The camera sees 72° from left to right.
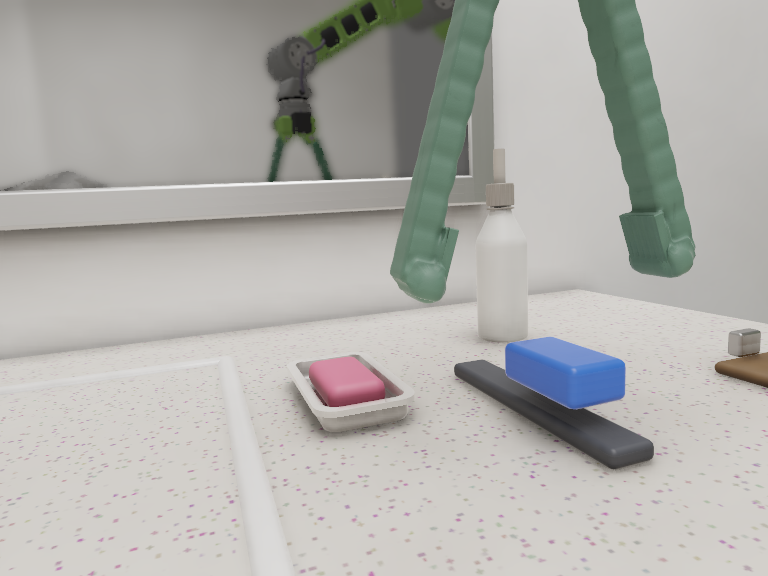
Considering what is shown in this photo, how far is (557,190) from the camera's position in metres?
0.796

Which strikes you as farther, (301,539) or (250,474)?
(250,474)

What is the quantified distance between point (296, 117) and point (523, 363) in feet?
1.418

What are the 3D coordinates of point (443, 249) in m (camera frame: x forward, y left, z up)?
(0.288, -0.032, 0.021)

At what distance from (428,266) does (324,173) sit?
0.394 meters

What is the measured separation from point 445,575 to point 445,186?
0.185m

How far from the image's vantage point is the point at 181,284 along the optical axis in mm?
633

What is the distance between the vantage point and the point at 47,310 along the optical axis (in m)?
0.589

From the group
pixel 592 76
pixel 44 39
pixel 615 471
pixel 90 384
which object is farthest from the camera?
pixel 592 76

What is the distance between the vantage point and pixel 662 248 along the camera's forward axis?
32.2 centimetres

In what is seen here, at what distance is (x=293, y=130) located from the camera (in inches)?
24.71

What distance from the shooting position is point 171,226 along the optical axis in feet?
2.039

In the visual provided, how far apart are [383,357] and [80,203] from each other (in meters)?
0.360

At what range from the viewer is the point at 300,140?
2.073 ft

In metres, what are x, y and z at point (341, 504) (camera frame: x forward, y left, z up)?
(0.258, 0.021, -0.105)

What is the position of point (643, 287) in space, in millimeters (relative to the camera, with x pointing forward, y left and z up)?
(875, -430, 1)

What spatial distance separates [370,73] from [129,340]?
17.01 inches

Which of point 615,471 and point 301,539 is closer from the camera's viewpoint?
point 301,539

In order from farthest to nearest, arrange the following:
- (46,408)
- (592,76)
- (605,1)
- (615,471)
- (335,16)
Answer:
(592,76)
(335,16)
(46,408)
(605,1)
(615,471)

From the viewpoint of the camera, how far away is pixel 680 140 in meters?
0.864

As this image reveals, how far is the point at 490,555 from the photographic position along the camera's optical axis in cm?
21.4

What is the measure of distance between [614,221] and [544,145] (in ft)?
0.580

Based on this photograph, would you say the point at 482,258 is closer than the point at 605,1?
No
